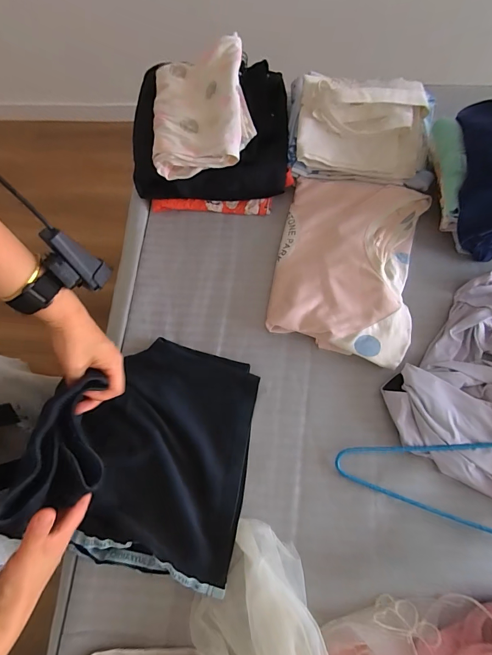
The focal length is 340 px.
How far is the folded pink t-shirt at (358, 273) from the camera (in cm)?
55.0
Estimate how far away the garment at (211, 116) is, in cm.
58.3
